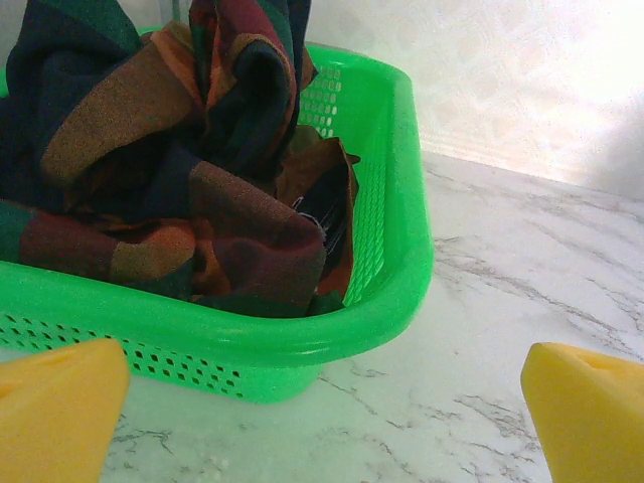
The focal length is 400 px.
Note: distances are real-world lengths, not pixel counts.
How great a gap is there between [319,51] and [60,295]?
35.3cm

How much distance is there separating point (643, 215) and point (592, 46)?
187 mm

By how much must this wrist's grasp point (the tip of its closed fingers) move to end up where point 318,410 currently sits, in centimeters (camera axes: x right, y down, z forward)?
(-0.2, 5.8, 10.8)

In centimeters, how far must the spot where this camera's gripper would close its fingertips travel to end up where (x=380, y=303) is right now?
4.5

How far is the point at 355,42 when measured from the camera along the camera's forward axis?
0.428m

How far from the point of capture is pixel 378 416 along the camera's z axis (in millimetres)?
205

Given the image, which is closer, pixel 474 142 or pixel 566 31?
pixel 566 31

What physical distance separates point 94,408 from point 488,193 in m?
0.408

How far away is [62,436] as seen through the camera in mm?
74

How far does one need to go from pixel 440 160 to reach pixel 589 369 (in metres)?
0.414

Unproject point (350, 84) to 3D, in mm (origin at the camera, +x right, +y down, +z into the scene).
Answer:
(30, -157, 397)

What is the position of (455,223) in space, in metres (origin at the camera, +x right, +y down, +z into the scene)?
(0.123, -0.014, 0.359)

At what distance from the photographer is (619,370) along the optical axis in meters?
0.075

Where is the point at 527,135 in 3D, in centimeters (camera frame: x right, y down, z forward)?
(23.2, -11.7, 43.8)

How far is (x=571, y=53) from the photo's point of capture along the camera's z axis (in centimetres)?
38.3

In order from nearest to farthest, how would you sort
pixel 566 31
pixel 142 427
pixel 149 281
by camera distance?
pixel 149 281, pixel 142 427, pixel 566 31

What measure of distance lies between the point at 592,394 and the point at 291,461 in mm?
147

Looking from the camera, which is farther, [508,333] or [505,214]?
[505,214]

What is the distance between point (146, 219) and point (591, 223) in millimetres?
408

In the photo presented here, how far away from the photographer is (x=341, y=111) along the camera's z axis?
16.21 inches

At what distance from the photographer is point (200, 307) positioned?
4.91 inches

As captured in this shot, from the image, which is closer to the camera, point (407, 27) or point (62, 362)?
point (62, 362)

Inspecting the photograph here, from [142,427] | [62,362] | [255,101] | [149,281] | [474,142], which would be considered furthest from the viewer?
[474,142]

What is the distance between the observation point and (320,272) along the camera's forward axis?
16.9 centimetres

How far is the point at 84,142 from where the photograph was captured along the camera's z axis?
0.548 feet

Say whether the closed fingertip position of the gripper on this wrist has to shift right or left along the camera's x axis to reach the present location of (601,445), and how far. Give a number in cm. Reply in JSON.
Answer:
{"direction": "right", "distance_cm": 4.9}

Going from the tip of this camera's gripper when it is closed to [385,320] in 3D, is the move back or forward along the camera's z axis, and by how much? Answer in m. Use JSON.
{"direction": "forward", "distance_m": 0.035}
